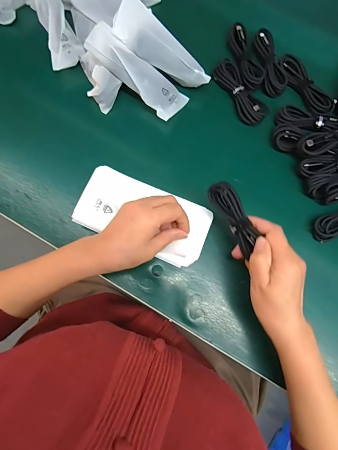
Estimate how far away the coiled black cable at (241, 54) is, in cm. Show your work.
Edges: (231, 27), (258, 88)
Physical size ≈ 10.3 cm
Size in pixels = √((258 - 231)² + (88 - 27)²) = 67 px
Focal length ≈ 280 px
Depth = focal length · physical size / size in pixels = 280 · 10.3 / 67 = 43.0 cm
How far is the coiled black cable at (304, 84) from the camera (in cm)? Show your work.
Edges: (281, 58), (328, 114)
Physical size ≈ 11.1 cm
Size in pixels = √((328 - 281)² + (114 - 58)²) = 73 px
Depth = focal length · physical size / size in pixels = 280 · 11.1 / 73 = 42.6 cm
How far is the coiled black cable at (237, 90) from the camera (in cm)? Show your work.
Edges: (217, 64), (260, 122)
Physical size ≈ 11.0 cm
Size in pixels = √((260 - 217)² + (122 - 64)²) = 72 px
Depth = focal length · physical size / size in pixels = 280 · 11.0 / 72 = 42.8 cm
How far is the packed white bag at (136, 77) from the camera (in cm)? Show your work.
Edges: (89, 33), (177, 112)
Physical size ≈ 16.7 cm
Size in pixels = √((177 - 89)² + (112 - 33)²) = 118 px
Depth = focal length · physical size / size in pixels = 280 · 16.7 / 118 = 39.6 cm
